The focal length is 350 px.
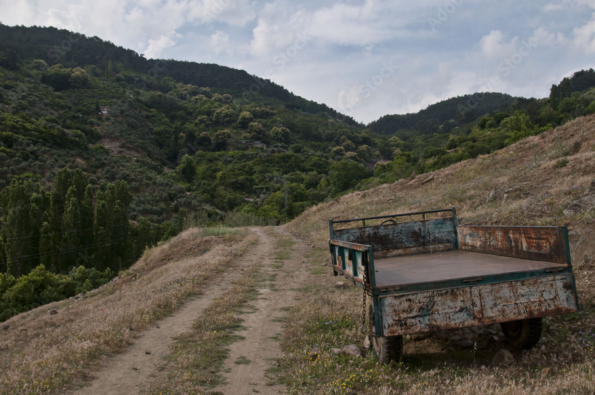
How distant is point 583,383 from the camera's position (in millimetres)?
3013

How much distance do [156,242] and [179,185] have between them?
24.5m

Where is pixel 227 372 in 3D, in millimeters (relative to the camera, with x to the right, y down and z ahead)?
(-944, 2380, 4740)

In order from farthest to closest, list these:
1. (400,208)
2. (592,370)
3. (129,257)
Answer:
(129,257), (400,208), (592,370)

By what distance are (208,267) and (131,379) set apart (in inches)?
309

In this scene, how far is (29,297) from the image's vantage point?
2434 centimetres

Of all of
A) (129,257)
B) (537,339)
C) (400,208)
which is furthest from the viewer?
(129,257)

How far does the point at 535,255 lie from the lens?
15.4ft

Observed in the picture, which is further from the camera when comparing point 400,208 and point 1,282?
point 1,282

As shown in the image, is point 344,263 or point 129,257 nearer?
point 344,263

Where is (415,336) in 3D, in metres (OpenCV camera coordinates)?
(1.74, 2.06, 5.08)

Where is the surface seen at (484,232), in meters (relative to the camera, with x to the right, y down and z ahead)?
(3.33, 0.62, 6.12)

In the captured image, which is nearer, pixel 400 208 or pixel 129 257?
pixel 400 208

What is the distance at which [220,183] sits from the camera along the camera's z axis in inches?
2947

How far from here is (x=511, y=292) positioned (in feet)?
11.8

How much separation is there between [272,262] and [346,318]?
8640mm

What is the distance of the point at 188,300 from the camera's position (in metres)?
8.95

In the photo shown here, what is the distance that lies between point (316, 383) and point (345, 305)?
2852 millimetres

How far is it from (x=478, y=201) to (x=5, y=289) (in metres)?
31.5

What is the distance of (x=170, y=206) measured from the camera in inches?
2203

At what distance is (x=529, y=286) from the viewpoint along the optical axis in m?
3.60

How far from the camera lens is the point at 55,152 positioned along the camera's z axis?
59.7m

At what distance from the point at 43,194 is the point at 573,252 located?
4030 centimetres
